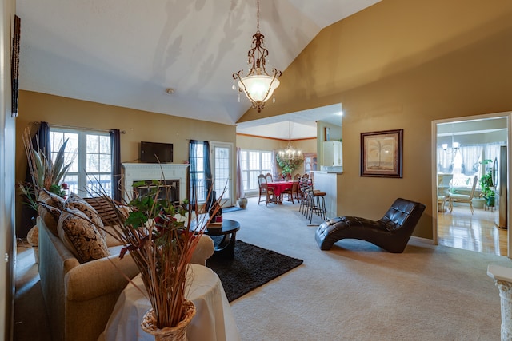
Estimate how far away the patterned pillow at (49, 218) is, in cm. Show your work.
Edge pixels: (53, 206), (53, 235)
Physical size ≈ 21.7 cm
Apparent size = 235 − 206 = 29 px
Focal length ≈ 240 px
Distance from the camera = focal length × physical size ÷ apparent size = 240 × 21.7 ÷ 29 = 179.6 cm
